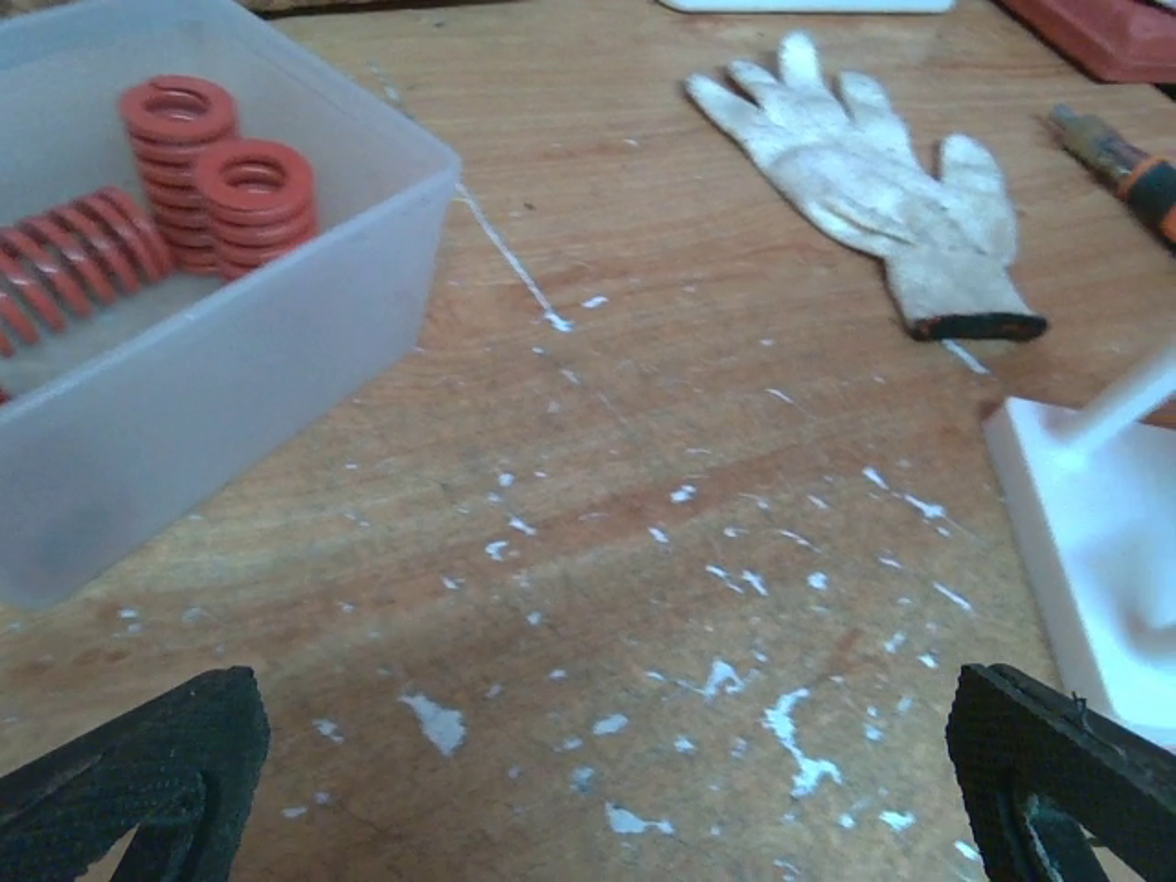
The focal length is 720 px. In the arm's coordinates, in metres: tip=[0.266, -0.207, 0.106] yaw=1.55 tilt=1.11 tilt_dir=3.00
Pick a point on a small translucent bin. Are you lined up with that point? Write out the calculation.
Small translucent bin: at (144, 405)
Where the gripper would land if lowered straight down: (515, 825)
Offset right in the image: about -0.089 m
Offset up in the image: about 0.063 m
Image right, in the arm's axes = (cos(yaw), sin(yaw)) = (cos(1.55), sin(1.55)) = (0.021, 1.000)
Image up, in the arm's axes = (-sin(yaw), cos(yaw)) = (-1.000, 0.021)
Move = offset right * image right + offset up * image up = -0.089 * (0.021, 1.000) + 0.063 * (-1.000, 0.021) = (-0.065, -0.088) m
Goal = tip + move = (0.266, -0.207) + (-0.065, -0.088) = (0.201, -0.295) m
Distance to move = sqrt((-0.065)^2 + (-0.088)^2) = 0.109 m
Lined up (within 0.02 m)? 0.109 >= 0.02, so no
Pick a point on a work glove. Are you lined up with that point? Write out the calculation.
Work glove: at (838, 157)
Where the gripper would land if lowered straight down: (515, 825)
Offset right in the image: about 0.136 m
Offset up in the image: about 0.302 m
Image right, in the arm's axes = (cos(yaw), sin(yaw)) = (cos(1.55), sin(1.55)) = (0.021, 1.000)
Image up, in the arm's axes = (-sin(yaw), cos(yaw)) = (-1.000, 0.021)
Move = offset right * image right + offset up * image up = 0.136 * (0.021, 1.000) + 0.302 * (-1.000, 0.021) = (-0.299, 0.142) m
Goal = tip + move = (0.266, -0.207) + (-0.299, 0.142) = (-0.033, -0.065) m
Distance to move = sqrt((-0.299)^2 + 0.142^2) = 0.331 m
Lined up (within 0.02 m)? 0.331 >= 0.02, so no
